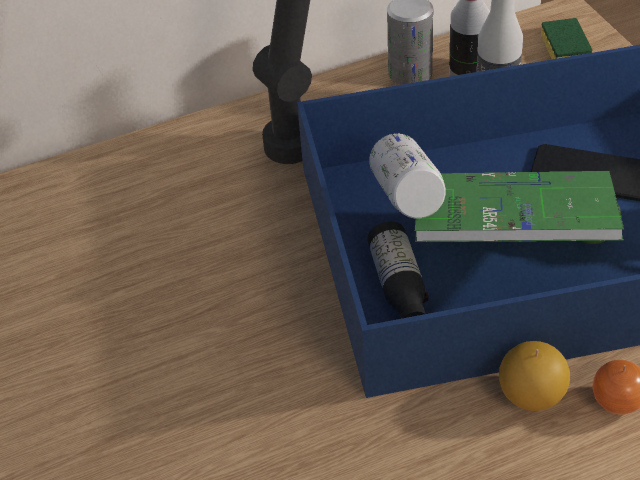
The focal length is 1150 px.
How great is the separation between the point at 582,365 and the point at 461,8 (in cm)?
56.8

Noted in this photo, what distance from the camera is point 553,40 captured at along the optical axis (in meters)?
1.731

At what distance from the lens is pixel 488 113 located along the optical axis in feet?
5.184

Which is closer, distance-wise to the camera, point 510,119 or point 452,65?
point 510,119

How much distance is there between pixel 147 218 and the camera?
61.00 inches

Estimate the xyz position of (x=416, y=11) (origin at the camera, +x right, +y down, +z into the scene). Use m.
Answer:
(0.137, -0.324, 1.636)

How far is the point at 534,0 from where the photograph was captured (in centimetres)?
199.1

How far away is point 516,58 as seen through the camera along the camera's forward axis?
1.554 m

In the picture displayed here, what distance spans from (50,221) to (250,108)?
342 mm

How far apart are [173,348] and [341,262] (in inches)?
9.33

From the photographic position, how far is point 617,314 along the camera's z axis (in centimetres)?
130.0

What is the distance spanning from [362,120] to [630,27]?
1.831 metres

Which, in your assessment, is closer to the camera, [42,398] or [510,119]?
[42,398]

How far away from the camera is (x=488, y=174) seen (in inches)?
57.54

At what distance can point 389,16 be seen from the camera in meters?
1.642

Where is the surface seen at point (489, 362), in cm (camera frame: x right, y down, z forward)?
(19.4, 14.0, 131.7)

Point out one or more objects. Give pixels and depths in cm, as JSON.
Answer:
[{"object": "jar", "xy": [407, 176], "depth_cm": 133.0}, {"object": "sponge", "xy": [564, 38], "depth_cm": 173.3}]

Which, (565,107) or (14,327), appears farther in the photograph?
(565,107)
